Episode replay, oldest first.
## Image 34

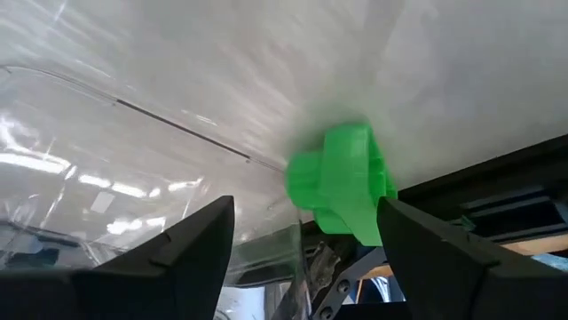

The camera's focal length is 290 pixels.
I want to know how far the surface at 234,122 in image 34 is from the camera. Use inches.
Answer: 4.5
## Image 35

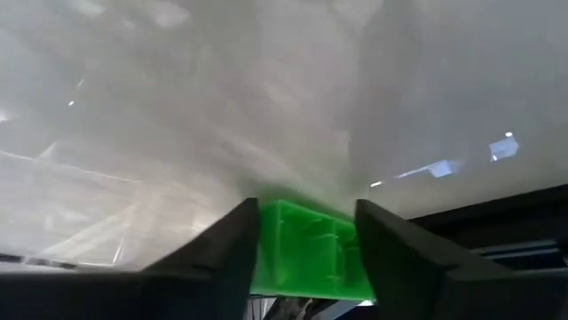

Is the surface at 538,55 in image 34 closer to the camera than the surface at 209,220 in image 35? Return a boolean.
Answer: True
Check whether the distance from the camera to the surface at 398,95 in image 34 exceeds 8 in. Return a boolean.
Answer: False
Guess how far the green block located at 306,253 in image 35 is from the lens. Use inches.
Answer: 4.1
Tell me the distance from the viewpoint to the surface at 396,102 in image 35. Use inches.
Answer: 2.7
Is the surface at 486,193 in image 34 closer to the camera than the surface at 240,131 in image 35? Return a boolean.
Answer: False
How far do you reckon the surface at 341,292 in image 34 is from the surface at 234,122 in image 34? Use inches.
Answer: 5.6
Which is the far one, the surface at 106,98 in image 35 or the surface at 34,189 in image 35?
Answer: surface at 34,189 in image 35
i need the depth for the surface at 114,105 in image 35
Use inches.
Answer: 2.9
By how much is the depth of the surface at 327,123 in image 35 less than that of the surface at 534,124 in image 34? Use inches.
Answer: 1.3
